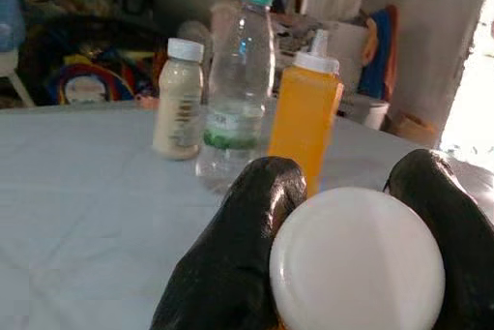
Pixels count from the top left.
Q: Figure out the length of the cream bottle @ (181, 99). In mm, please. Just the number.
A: 130
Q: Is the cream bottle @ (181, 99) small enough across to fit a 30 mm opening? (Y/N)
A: N
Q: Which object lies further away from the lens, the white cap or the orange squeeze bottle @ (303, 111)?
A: orange squeeze bottle
